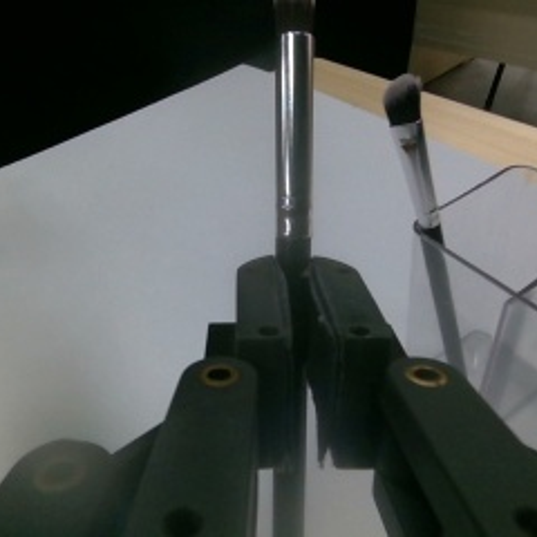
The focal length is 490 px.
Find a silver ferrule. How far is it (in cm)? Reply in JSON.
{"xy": [294, 70], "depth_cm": 8.1}
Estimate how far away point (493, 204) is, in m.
0.19
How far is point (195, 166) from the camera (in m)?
0.43
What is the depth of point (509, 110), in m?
1.71
